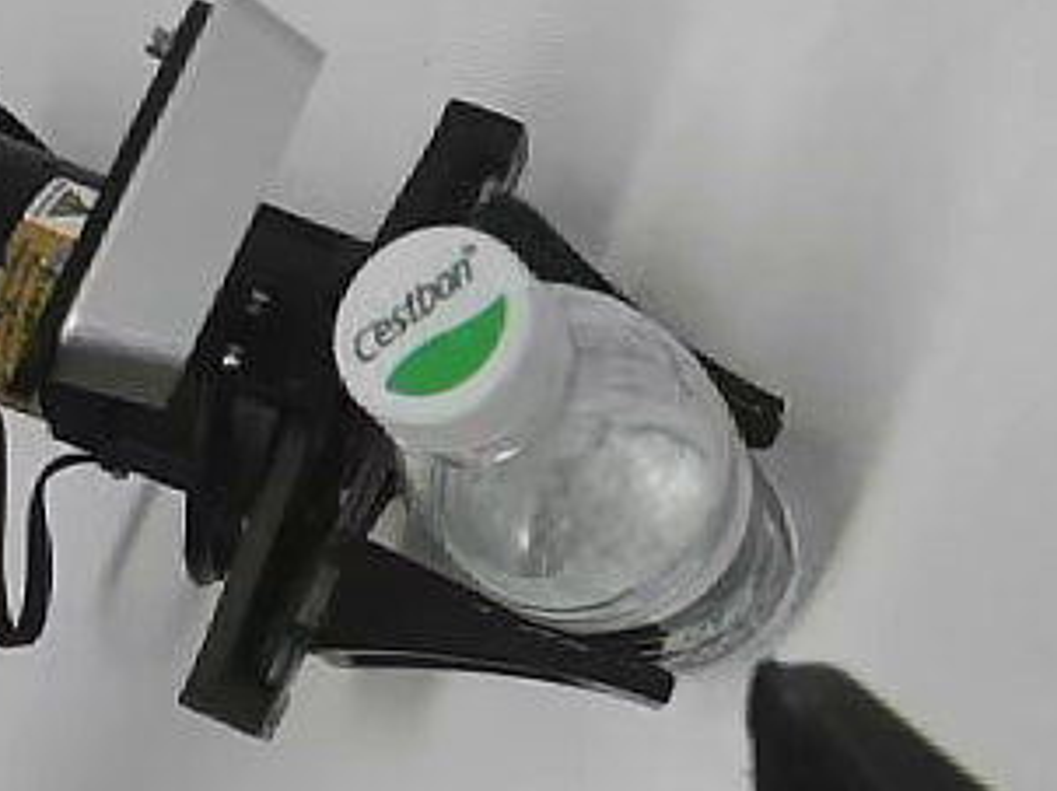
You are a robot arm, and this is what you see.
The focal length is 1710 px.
From the image, the width of the white cap is estimated at 35 millimetres.
The bottle sits 295 millimetres from the camera.
The white cap sits 252 millimetres from the camera.
